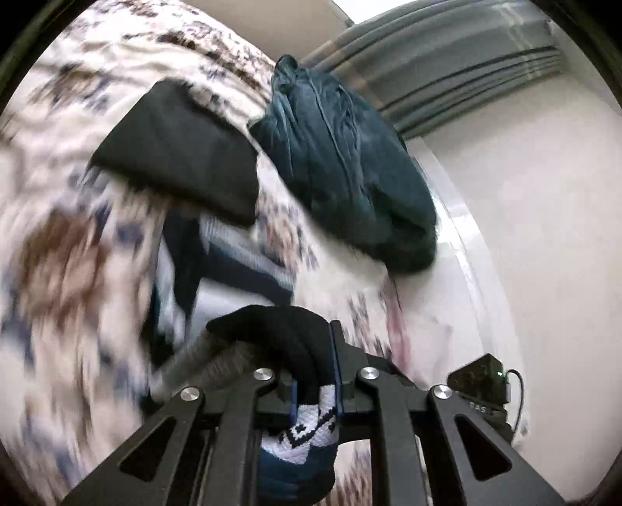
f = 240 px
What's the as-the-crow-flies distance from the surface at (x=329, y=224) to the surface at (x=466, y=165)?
Measured in 3D, the distance from the surface at (x=329, y=224) to the surface at (x=466, y=165) is 106.1 centimetres.
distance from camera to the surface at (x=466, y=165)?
The distance between the lens and the surface at (x=466, y=165) is 105.7 centimetres.
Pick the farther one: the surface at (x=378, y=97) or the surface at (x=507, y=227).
Of the surface at (x=378, y=97) and the surface at (x=507, y=227), the one farther from the camera is the surface at (x=378, y=97).
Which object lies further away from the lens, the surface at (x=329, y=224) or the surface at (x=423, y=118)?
Given the surface at (x=329, y=224) and the surface at (x=423, y=118), the farther one from the lens is the surface at (x=423, y=118).
